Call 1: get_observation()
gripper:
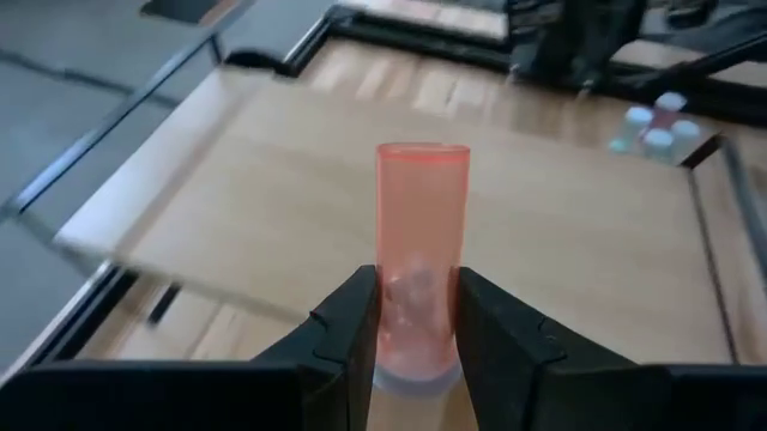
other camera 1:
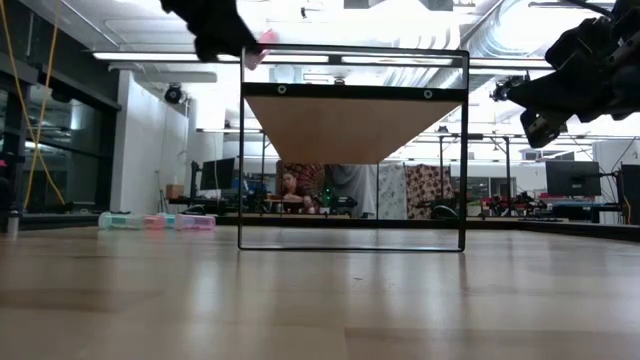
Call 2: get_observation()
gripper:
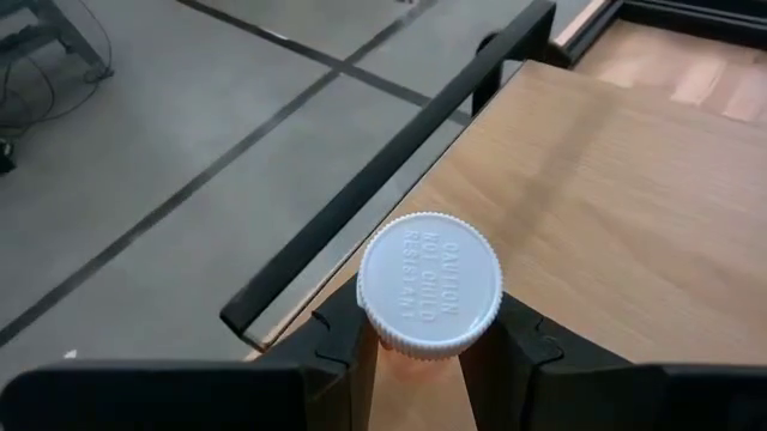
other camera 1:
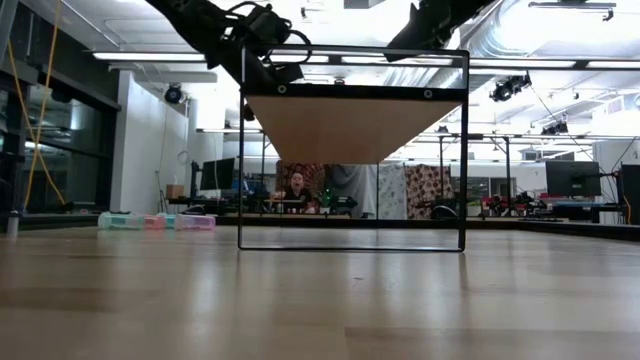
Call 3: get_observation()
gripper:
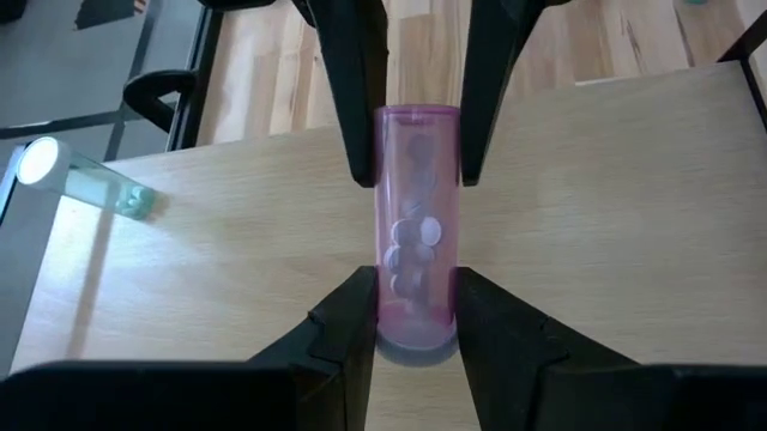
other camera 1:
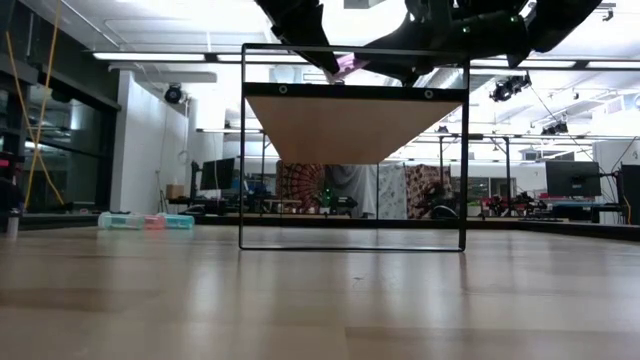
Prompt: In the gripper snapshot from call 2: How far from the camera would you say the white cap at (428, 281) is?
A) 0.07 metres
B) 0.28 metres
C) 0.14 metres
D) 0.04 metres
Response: A

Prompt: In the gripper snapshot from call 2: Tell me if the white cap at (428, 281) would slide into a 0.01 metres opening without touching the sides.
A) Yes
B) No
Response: B

